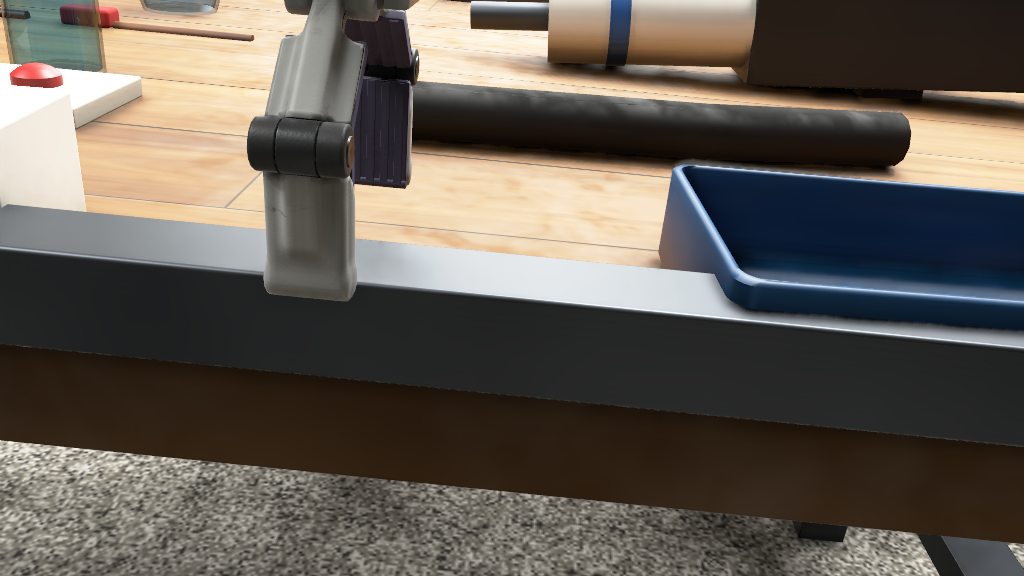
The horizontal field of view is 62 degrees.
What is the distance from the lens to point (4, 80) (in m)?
0.586

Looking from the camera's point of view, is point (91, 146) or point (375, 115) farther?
point (91, 146)

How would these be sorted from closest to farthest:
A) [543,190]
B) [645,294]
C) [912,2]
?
1. [645,294]
2. [543,190]
3. [912,2]

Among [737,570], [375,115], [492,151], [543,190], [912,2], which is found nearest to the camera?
[375,115]

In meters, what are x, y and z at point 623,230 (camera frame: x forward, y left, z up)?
(0.471, -0.062, 0.032)

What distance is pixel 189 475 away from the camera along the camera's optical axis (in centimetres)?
152.8

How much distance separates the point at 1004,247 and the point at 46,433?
1.510 feet

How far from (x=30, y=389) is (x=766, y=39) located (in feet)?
2.355

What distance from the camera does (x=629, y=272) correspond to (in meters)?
0.321

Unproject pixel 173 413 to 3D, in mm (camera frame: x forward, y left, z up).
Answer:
(345, 137, -51)

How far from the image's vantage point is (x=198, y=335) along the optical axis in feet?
1.001

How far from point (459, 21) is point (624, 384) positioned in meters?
0.878

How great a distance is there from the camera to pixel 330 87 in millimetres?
235

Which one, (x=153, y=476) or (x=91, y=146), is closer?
(x=91, y=146)

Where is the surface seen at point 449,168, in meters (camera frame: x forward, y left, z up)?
(0.544, 0.040, 0.076)

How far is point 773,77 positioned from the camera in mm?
847

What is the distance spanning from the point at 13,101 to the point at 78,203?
0.055 metres

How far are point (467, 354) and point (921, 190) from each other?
0.261m

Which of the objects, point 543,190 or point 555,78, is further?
point 555,78

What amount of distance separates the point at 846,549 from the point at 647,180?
1192 millimetres

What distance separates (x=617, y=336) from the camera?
0.973 ft

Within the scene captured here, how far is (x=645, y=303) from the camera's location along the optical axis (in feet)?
0.977

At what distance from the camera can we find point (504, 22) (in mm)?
869
